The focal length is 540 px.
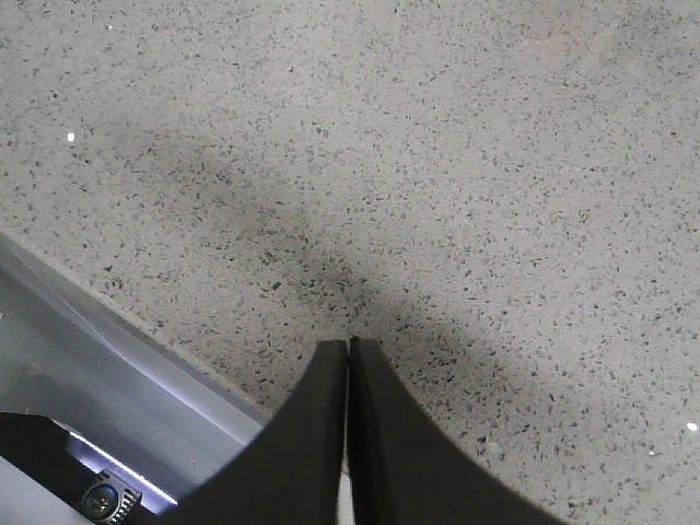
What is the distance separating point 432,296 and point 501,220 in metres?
0.05

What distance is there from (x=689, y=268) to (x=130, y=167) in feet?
0.80

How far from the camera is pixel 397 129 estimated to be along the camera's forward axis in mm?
251

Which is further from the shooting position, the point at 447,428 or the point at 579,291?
the point at 579,291

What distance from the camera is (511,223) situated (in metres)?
0.23

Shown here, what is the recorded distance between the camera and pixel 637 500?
0.635ft

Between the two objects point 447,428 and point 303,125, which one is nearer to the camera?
point 447,428

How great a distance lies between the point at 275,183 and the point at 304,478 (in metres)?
0.17

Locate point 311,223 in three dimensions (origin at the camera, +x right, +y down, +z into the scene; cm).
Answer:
(-1.5, -1.1, 22.3)

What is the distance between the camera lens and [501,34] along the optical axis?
0.935 feet

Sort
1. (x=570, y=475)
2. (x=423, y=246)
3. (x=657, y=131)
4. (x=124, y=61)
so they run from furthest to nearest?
(x=657, y=131) > (x=124, y=61) > (x=423, y=246) > (x=570, y=475)

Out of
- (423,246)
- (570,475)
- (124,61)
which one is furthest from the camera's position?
(124,61)

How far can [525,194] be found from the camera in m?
0.24

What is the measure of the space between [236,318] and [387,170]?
0.308ft

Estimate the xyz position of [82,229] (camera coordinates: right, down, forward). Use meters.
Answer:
(-0.102, -0.008, 0.210)

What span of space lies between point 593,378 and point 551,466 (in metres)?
0.04

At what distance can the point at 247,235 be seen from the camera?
21.7 centimetres

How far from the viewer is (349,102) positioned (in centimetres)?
25.4

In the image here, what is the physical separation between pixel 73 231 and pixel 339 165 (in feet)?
0.36

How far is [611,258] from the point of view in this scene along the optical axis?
9.23 inches

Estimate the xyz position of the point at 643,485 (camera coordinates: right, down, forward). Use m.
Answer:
(0.107, 0.085, 0.196)

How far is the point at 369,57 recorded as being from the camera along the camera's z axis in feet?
0.88
